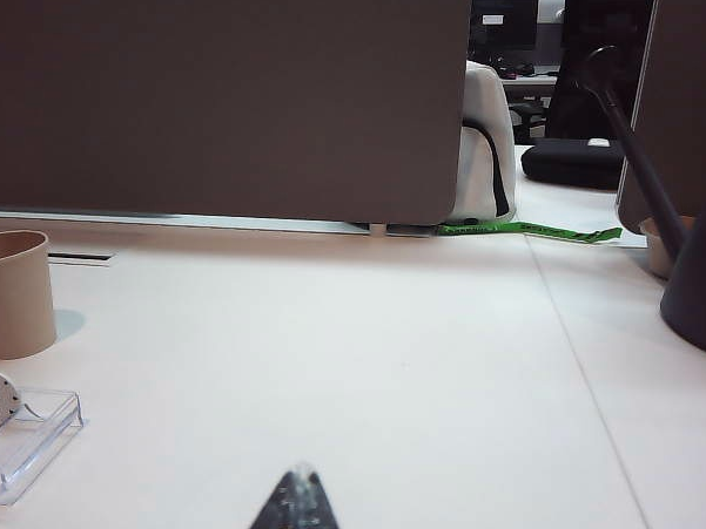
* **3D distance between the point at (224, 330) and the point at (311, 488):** 21.2 cm.
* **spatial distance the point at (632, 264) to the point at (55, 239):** 73.6 cm.
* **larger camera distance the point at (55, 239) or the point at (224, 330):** The point at (55, 239).
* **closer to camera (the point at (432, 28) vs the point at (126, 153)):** The point at (432, 28).
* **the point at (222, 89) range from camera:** 67.0 cm.
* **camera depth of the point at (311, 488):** 32.3 cm.
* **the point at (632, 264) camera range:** 63.7 cm.
